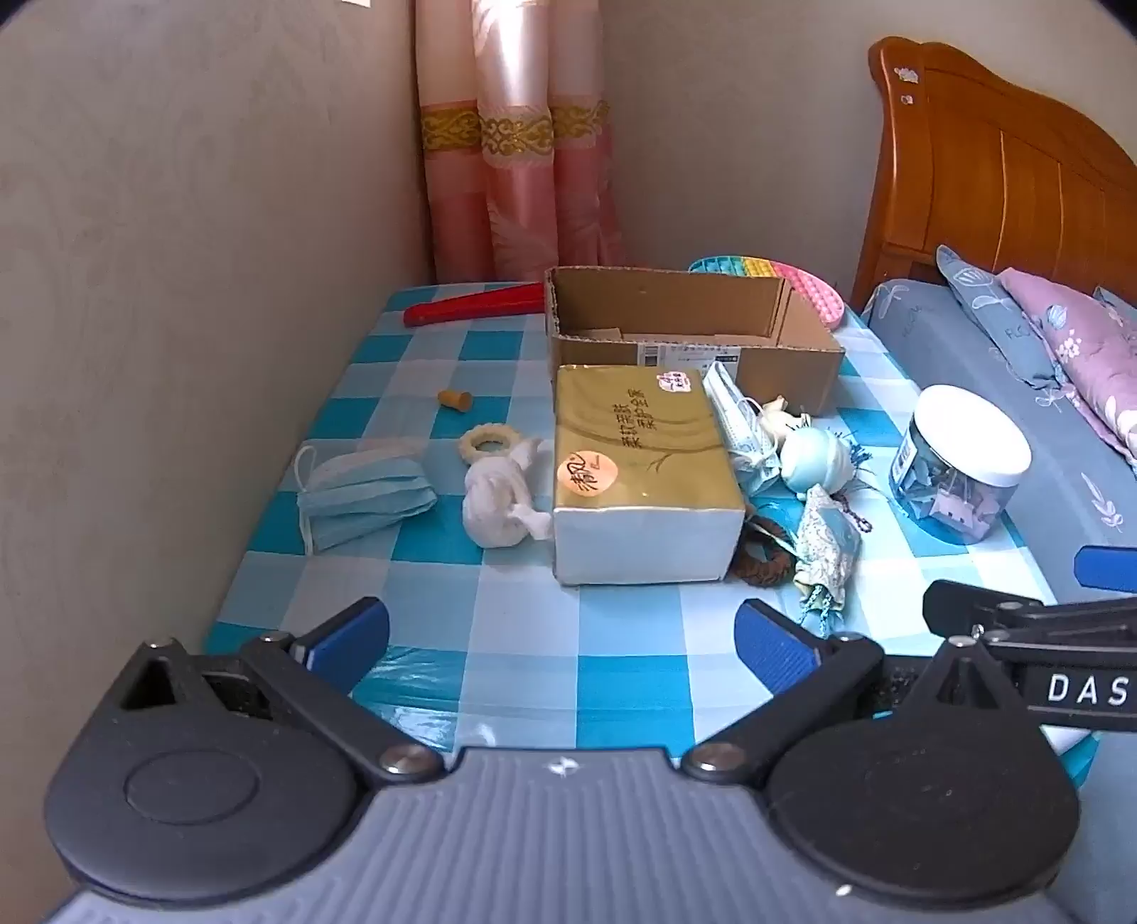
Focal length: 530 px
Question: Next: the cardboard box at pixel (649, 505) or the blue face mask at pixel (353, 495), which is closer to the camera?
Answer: The cardboard box is nearer.

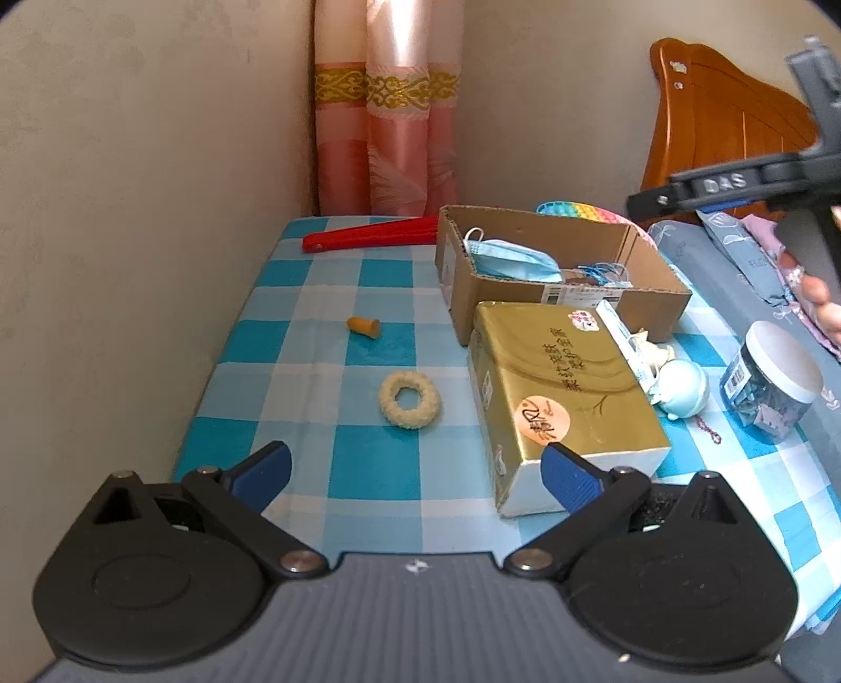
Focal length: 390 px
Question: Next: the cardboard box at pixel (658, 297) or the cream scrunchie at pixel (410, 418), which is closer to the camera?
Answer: The cream scrunchie is nearer.

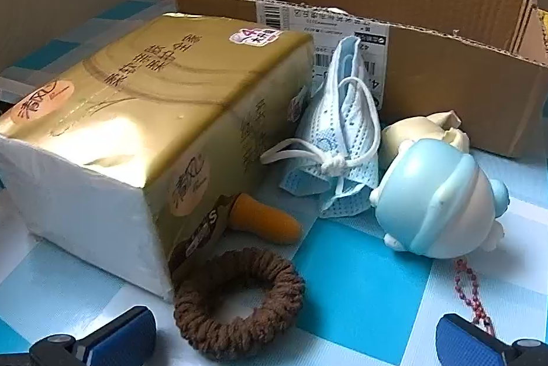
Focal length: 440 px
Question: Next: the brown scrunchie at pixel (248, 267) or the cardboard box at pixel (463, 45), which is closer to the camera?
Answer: The brown scrunchie is nearer.

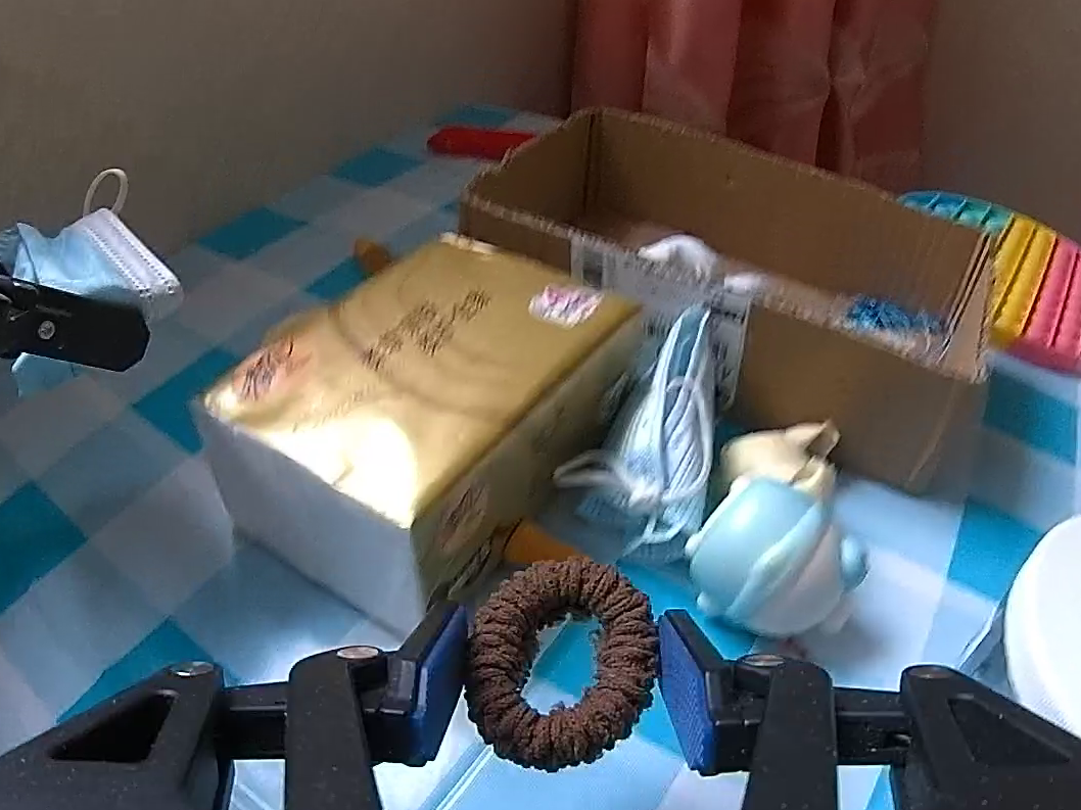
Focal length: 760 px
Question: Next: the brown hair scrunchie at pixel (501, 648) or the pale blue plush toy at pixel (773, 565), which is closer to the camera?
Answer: The brown hair scrunchie is nearer.

